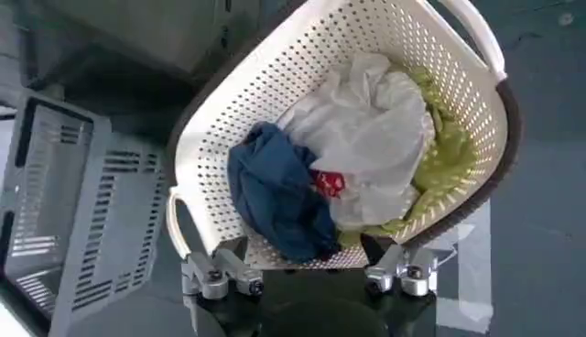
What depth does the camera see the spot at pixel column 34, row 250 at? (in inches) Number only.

28.5

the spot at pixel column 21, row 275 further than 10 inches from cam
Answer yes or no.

yes

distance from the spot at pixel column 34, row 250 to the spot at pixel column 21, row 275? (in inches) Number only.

2.2

